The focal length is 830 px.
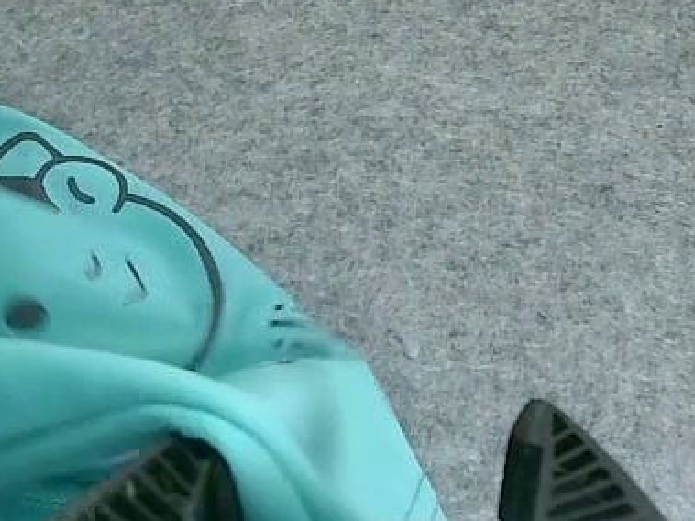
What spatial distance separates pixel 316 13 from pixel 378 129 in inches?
2.23

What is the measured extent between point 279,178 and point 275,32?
0.210 feet

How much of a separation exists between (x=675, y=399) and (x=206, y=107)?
180 mm

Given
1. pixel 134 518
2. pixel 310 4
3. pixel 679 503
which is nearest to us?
pixel 134 518

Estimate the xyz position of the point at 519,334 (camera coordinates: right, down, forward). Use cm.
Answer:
(5.3, 2.3, 25.7)

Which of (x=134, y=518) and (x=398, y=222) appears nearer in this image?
(x=134, y=518)

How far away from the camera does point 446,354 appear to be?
0.253m

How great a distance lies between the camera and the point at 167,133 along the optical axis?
0.938 feet

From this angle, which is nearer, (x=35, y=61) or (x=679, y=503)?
(x=679, y=503)

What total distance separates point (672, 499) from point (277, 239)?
0.139 metres

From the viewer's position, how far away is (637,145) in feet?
0.958

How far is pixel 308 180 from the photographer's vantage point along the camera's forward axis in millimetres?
280

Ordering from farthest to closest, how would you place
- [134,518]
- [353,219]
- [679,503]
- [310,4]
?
[310,4], [353,219], [679,503], [134,518]

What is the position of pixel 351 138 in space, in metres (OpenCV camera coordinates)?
(0.001, -0.042, 0.288)

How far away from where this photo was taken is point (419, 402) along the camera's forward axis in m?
0.245

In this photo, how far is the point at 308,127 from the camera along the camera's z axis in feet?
0.950

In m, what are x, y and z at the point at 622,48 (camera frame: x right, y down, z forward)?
(0.102, -0.078, 0.312)

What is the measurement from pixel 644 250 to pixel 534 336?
1.97 inches

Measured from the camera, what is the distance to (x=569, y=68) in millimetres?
306

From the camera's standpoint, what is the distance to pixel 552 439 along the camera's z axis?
0.114 metres

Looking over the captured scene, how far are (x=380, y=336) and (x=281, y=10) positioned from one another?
13.6 centimetres

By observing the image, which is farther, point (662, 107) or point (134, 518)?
point (662, 107)

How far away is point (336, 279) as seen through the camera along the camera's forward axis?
0.862 ft
